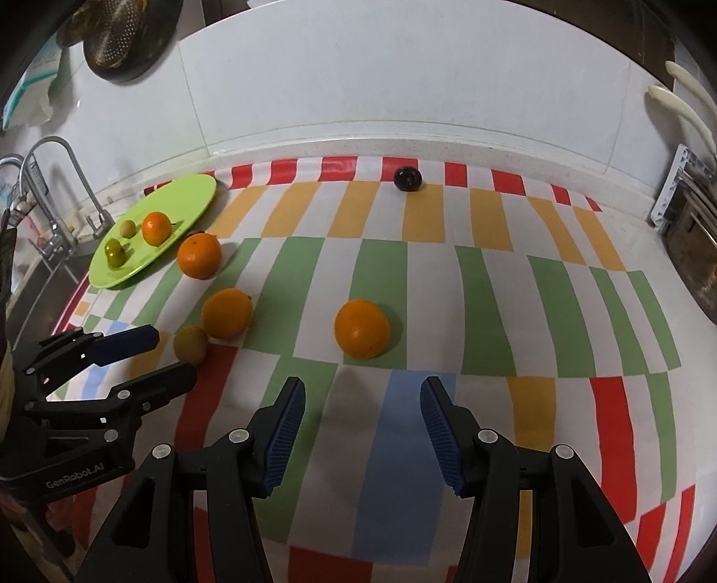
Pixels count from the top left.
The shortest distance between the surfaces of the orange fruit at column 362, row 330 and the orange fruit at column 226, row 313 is 5.7 cm.
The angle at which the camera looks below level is 49°.
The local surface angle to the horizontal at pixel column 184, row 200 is 14°.
